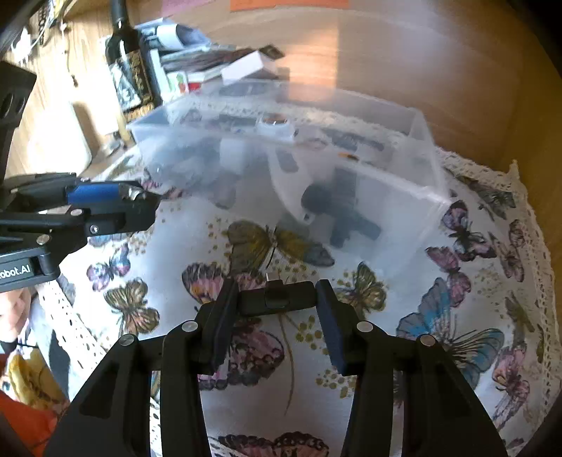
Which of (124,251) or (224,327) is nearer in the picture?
(224,327)

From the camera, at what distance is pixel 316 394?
9.1 centimetres

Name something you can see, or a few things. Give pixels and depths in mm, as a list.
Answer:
- black adapter (278, 297): 112 mm

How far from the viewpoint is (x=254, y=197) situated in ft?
0.492

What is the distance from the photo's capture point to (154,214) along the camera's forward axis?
11.3cm

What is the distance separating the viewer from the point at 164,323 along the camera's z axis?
117mm

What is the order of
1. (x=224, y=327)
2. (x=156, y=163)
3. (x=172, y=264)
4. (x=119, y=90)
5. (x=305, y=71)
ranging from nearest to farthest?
(x=224, y=327), (x=172, y=264), (x=156, y=163), (x=119, y=90), (x=305, y=71)

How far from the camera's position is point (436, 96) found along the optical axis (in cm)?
22.0

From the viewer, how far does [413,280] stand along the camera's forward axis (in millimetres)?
130

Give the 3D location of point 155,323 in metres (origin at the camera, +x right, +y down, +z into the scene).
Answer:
(-0.078, 0.059, 0.116)

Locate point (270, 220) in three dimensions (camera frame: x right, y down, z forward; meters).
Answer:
(-0.004, -0.009, 0.164)

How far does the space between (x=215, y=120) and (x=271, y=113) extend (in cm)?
8.5

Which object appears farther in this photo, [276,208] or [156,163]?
[156,163]

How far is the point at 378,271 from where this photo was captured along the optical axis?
13.6 centimetres

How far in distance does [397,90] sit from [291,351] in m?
0.374

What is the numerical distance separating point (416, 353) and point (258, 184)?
0.414 ft

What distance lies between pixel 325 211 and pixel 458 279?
0.421 ft

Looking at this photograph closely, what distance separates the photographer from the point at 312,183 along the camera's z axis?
11.4 centimetres
